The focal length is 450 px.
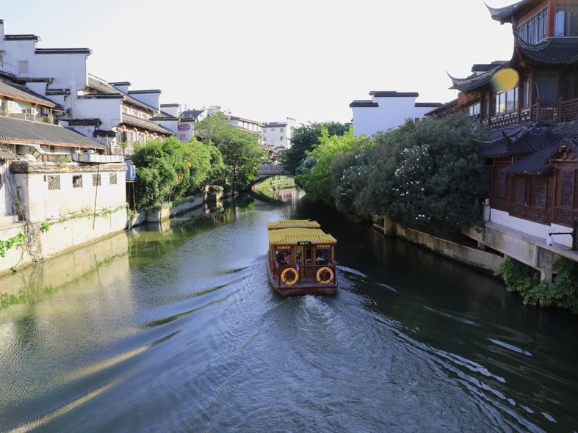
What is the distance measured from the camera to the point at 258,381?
986cm

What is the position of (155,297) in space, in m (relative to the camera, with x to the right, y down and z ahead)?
(-4.69, 2.85, 15.86)

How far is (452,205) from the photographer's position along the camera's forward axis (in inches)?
756

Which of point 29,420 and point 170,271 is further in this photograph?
point 170,271

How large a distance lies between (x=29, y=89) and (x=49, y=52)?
12.8 ft

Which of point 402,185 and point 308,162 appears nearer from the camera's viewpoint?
point 402,185

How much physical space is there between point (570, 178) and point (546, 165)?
1.23 meters

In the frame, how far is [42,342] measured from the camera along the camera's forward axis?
12.1 meters

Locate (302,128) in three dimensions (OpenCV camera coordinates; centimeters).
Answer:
(178, -1114, 5717)

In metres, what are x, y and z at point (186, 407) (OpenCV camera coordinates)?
(-2.02, 3.79, 8.95)

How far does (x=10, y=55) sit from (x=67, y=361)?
1205 inches

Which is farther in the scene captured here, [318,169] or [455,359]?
[318,169]

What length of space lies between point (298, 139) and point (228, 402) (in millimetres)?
49173

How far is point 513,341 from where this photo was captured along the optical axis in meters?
12.1

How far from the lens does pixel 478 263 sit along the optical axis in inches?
744

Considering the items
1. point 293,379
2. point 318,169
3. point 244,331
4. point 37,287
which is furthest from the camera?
point 318,169

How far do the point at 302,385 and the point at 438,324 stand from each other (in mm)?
5402

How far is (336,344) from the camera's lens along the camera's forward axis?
11548 mm

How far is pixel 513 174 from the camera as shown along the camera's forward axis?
1683 cm

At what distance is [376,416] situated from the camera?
341 inches

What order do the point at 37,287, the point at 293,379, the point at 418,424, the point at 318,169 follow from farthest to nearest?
the point at 318,169 > the point at 37,287 > the point at 293,379 > the point at 418,424

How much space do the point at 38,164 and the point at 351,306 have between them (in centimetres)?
1566

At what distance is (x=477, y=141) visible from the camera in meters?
19.7
